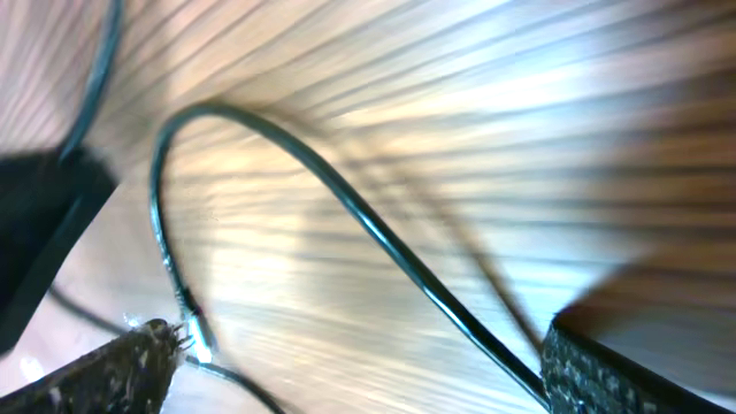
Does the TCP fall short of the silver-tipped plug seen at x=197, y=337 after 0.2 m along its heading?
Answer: nope
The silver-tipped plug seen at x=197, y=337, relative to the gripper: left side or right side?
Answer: left
